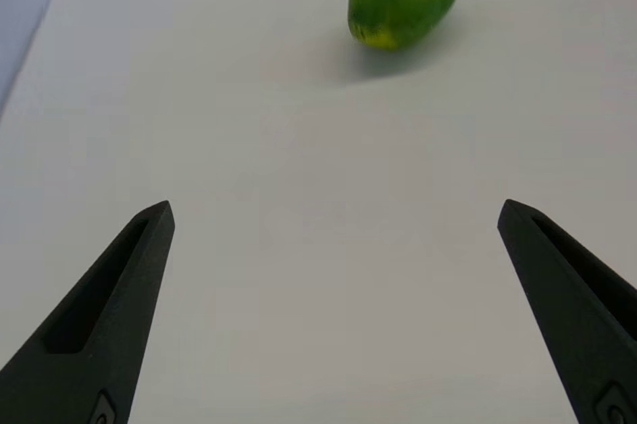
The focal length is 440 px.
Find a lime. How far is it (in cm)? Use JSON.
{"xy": [394, 11], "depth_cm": 26.8}
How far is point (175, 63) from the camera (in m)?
0.363
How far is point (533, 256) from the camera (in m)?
0.102
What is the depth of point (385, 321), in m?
0.213
